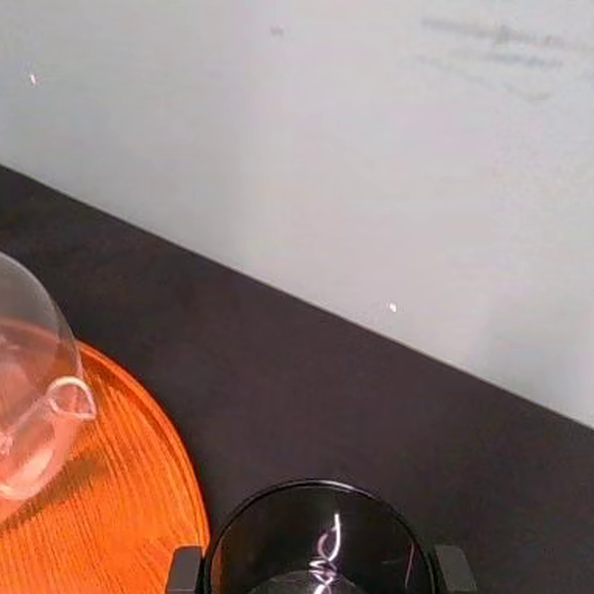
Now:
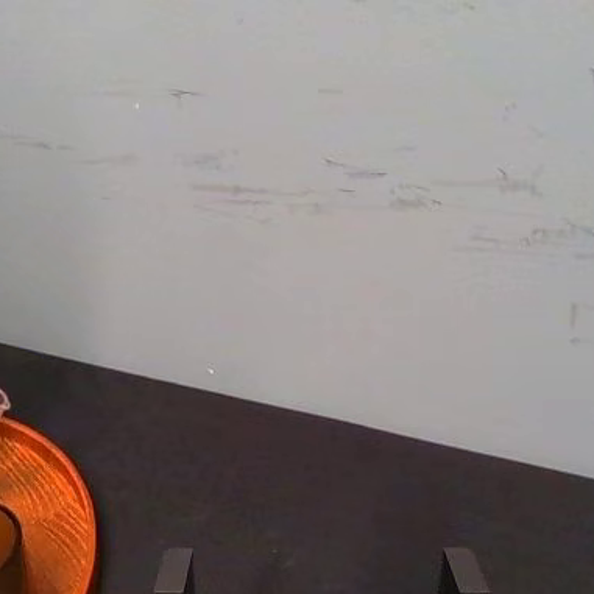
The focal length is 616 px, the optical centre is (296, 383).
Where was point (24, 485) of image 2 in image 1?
[123, 470]
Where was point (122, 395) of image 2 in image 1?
[267, 327]
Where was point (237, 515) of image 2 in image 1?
hidden
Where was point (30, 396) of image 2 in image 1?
[150, 312]
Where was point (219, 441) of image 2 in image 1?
[396, 434]
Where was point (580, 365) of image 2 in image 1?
out of view
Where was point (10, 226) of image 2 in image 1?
[139, 63]
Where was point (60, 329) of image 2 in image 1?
[196, 216]
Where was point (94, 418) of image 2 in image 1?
[227, 363]
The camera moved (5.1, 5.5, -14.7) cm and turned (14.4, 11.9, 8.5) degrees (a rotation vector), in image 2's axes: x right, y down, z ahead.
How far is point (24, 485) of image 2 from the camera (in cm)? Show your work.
In image 1: (123, 470)
Lens distortion: small
Without the rotation = (123, 470) rotated by (-14.4, -11.9, -8.5) degrees = (-16, 694)
Disparity in y = 694 − 485 = 209 px
Pixels from centre = 694 − 383 = 311 px
Depth = (focal length × move down − pixels from centre × move ahead) ÷ disparity = (616 × 5.5 − 311 × (-14.7)) ÷ 209 = (3388 − (-4571.7)) ÷ 209 = 7959.7 ÷ 209 = 38.1 cm
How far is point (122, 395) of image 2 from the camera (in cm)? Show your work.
In image 1: (267, 327)
Lens distortion: small
Without the rotation = (267, 327) rotated by (-14.4, -11.9, -8.5) degrees = (138, 499)
Disparity in y = 499 − 395 = 104 px
Pixels from centre = 499 − 383 = 116 px
Depth = (focal length × move down − pixels from centre × move ahead) ÷ disparity = (616 × 5.5 − 116 × (-14.7)) ÷ 104 = (3388 − (-1705.2)) ÷ 104 = 5093.2 ÷ 104 = 49.0 cm
